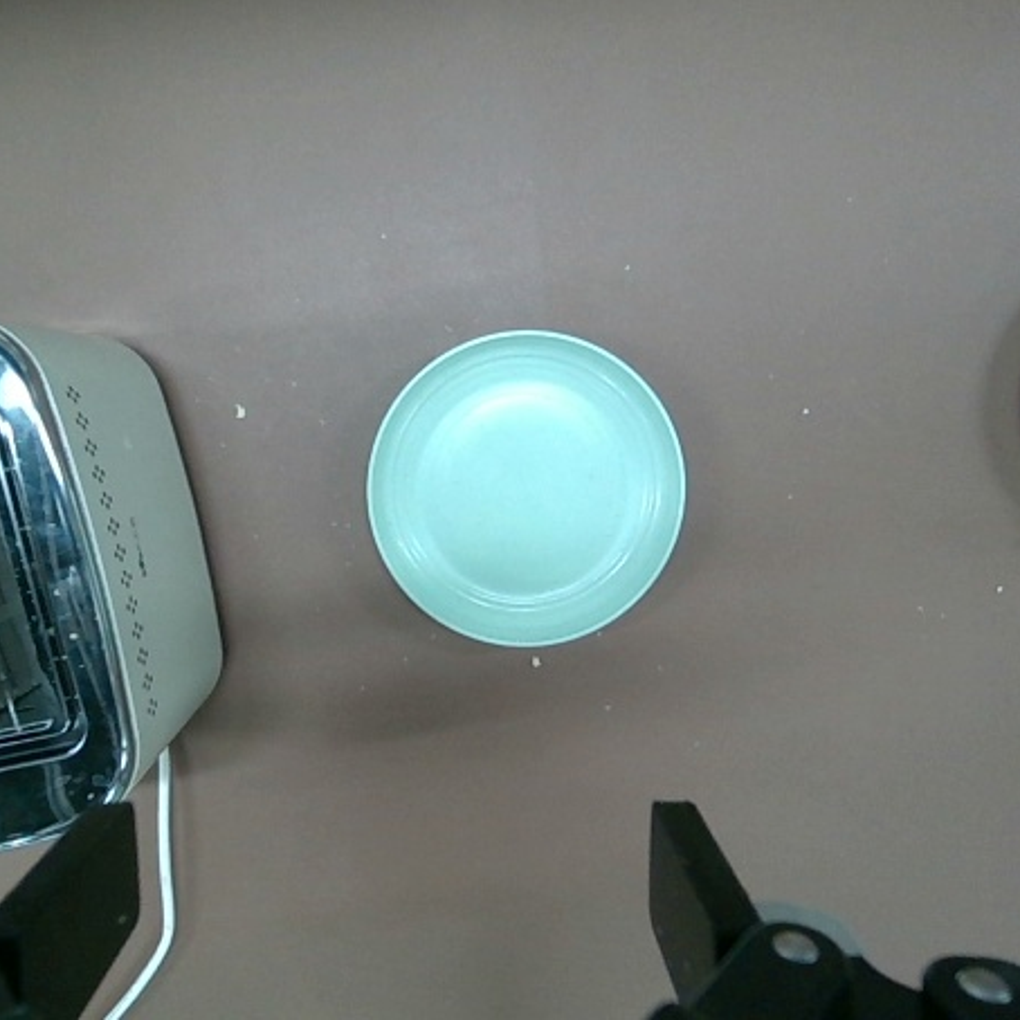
Q: Which border of the image, left or right, is farther from the beige-and-chrome toaster?
1. right
2. left
A: 1
Q: Sliding the beige-and-chrome toaster straight sideways out of the frame, which way is the longer trip, right or left?
1. right
2. left
A: 1
